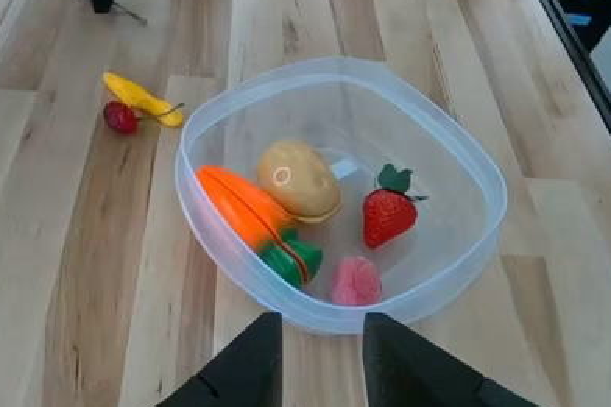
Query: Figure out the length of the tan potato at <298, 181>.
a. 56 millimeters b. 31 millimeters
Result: a.
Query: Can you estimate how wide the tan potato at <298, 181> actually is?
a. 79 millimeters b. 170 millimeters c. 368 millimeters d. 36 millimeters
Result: d.
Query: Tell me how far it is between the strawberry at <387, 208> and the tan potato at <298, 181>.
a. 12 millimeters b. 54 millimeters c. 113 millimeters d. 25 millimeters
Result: b.
